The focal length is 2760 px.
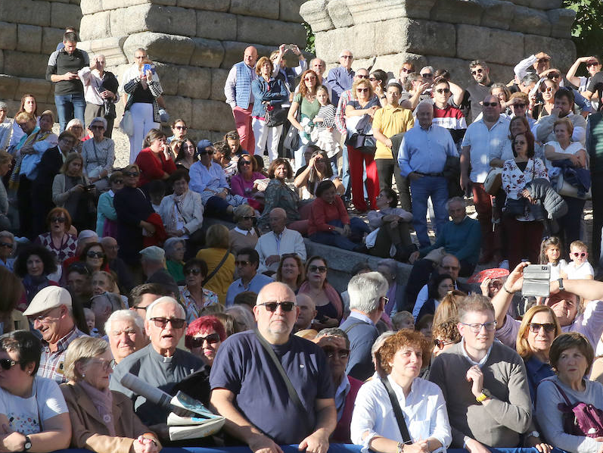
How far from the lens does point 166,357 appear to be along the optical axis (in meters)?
13.6

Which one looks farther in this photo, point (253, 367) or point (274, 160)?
point (274, 160)

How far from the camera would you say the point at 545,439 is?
1339 cm

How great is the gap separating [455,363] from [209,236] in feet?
32.2

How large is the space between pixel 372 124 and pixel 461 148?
7.76 ft

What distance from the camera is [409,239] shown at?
25.8 meters

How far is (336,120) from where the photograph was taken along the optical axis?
98.7ft

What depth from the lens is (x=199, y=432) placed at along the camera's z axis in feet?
39.3

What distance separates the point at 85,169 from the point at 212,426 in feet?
50.7

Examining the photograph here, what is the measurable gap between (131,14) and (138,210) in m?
13.0

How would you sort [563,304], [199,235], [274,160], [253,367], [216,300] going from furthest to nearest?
[274,160]
[199,235]
[216,300]
[563,304]
[253,367]

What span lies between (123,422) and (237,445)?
521 millimetres

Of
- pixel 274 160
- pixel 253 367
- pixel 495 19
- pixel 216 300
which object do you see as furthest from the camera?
pixel 495 19

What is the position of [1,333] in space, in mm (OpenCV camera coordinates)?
(-1696, 604, 15611)

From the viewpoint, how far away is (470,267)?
24.4 metres

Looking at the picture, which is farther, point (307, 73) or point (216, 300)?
point (307, 73)

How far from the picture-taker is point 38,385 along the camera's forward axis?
11.7 m

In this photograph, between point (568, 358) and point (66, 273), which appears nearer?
point (568, 358)

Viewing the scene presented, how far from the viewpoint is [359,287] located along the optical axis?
16.3m

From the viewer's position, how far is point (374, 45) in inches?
1330

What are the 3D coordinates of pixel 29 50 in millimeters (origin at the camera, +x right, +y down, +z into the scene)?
(-4367, -2820, 44358)

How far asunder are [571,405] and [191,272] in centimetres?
769

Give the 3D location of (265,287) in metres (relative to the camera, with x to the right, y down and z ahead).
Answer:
(-0.17, 0.29, 13.08)
